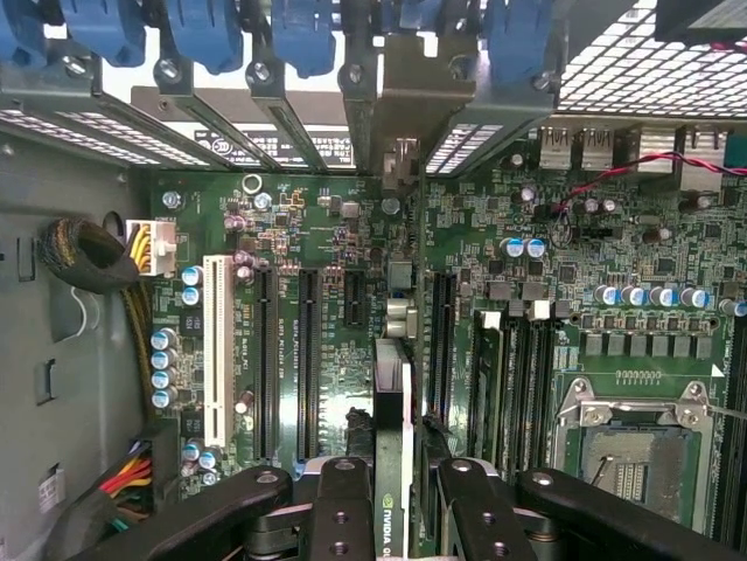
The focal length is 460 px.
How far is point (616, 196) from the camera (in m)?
0.21
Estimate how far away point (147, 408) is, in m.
0.22
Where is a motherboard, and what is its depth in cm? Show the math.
Location: (562, 336)
Endpoints: (154, 324), (732, 356)
Apparent size = √((732 - 154)² + (356 - 324)²) = 579 px
Physical size ≈ 27.5 cm
Depth = focal length · physical size / apparent size = 460 · 27.5 / 579 = 21.8 cm
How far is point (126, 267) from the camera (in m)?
0.17
